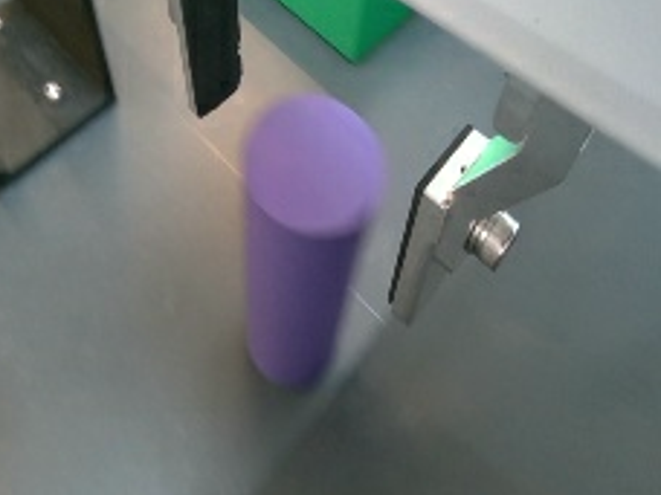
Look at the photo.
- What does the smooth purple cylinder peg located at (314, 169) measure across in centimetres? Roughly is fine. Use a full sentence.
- To grasp the smooth purple cylinder peg located at (314, 169), the gripper must open about 4 centimeters.
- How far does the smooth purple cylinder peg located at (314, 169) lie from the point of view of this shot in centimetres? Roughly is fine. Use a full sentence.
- Measured from the camera, the smooth purple cylinder peg located at (314, 169) is 16 centimeters away.
